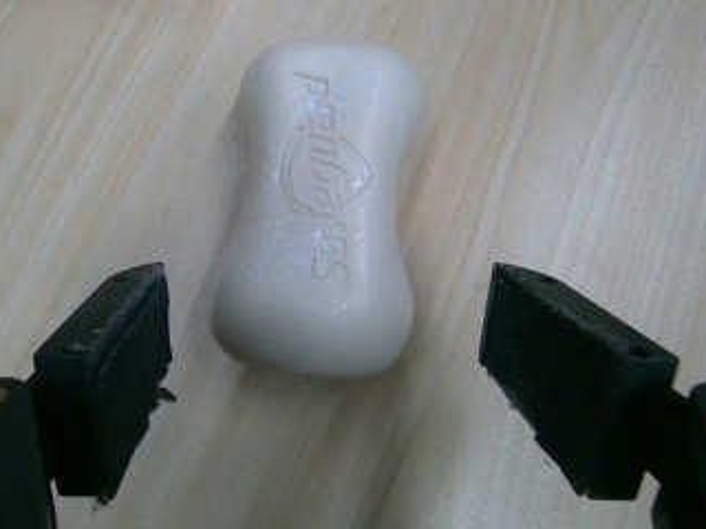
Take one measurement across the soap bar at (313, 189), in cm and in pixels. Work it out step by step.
Physical span: about 8.7 cm
Edge pixels: (307, 373), (318, 40)
Span in the image = sqrt((318 - 307)^2 + (373 - 40)^2) = 333 px
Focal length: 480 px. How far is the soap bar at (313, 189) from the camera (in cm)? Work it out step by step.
Distance from the camera = focal length * physical span / span in the image = 480 * 8.7 / 333 = 12.5 cm
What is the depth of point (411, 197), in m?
0.146
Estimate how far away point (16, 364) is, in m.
0.143
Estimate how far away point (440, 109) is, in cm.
15.2
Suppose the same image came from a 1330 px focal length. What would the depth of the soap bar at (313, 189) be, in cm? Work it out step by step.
Distance from the camera = focal length * physical span / span in the image = 1330 * 8.7 / 333 = 34.7 cm
